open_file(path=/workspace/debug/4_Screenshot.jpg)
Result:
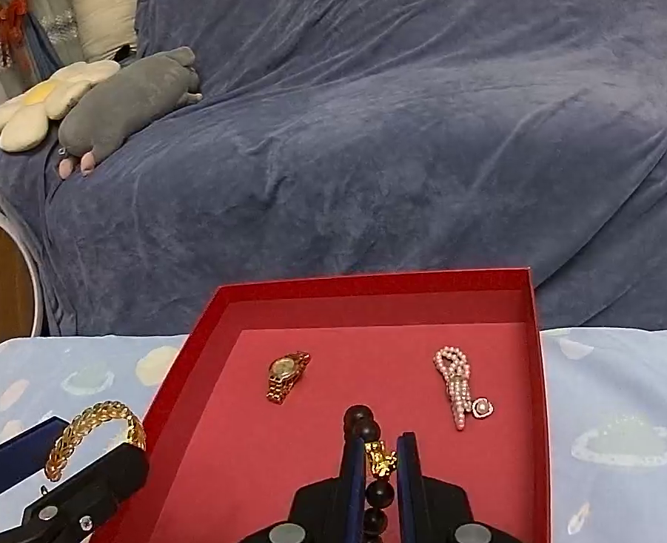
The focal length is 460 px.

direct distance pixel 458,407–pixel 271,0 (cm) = 127.7
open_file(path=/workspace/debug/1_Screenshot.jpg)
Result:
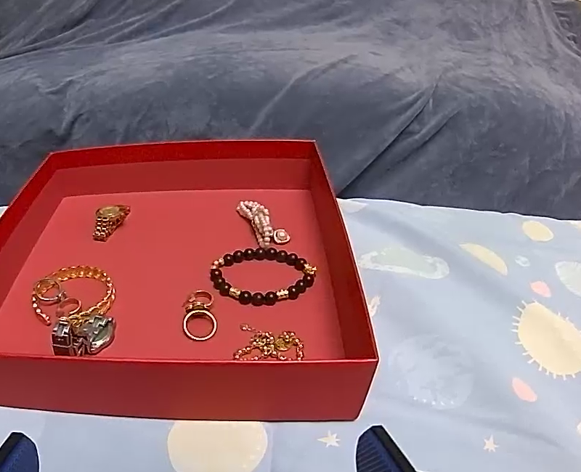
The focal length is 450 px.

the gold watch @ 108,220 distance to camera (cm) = 33.5
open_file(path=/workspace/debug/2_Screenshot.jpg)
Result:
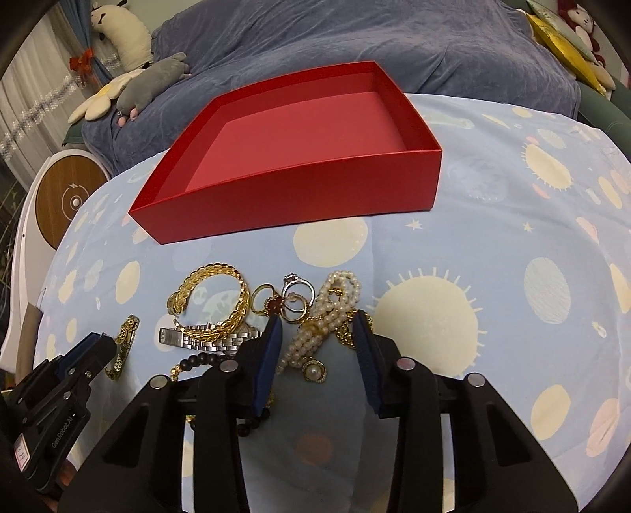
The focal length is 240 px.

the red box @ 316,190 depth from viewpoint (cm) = 14.5
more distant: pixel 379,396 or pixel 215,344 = pixel 215,344
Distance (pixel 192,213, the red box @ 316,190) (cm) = 9.4
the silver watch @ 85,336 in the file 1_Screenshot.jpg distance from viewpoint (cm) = 23.7
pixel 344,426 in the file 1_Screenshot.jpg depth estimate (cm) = 21.8
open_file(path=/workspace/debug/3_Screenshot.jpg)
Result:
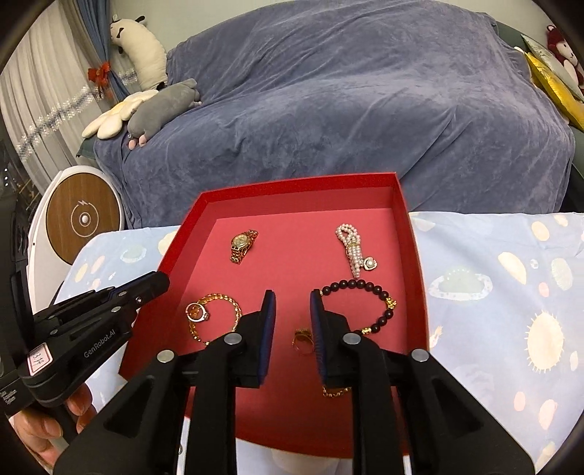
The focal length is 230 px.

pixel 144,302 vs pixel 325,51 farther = pixel 325,51
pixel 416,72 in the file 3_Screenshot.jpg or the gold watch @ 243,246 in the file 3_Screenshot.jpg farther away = pixel 416,72 in the file 3_Screenshot.jpg
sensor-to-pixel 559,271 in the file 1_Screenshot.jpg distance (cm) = 35.1
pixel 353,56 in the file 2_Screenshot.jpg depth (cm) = 53.3
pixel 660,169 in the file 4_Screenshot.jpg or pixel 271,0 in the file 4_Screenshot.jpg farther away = pixel 271,0 in the file 4_Screenshot.jpg
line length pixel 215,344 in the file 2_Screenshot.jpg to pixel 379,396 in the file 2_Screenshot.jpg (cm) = 10.3
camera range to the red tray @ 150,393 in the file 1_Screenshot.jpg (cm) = 19.7
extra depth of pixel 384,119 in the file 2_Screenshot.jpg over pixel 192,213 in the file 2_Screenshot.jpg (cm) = 6.6
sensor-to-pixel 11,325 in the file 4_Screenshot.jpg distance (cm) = 98.7
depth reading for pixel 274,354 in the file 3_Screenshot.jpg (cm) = 17.1
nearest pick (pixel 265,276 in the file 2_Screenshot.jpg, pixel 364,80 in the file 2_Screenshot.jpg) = pixel 265,276 in the file 2_Screenshot.jpg
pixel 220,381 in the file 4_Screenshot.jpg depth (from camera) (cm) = 34.4
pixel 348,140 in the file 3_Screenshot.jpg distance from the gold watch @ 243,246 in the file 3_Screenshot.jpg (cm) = 49.7
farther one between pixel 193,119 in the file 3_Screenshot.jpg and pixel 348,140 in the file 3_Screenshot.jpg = pixel 193,119 in the file 3_Screenshot.jpg
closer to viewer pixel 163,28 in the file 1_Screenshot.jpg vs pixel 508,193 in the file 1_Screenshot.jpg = pixel 508,193 in the file 1_Screenshot.jpg
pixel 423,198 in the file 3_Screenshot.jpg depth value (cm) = 60.4
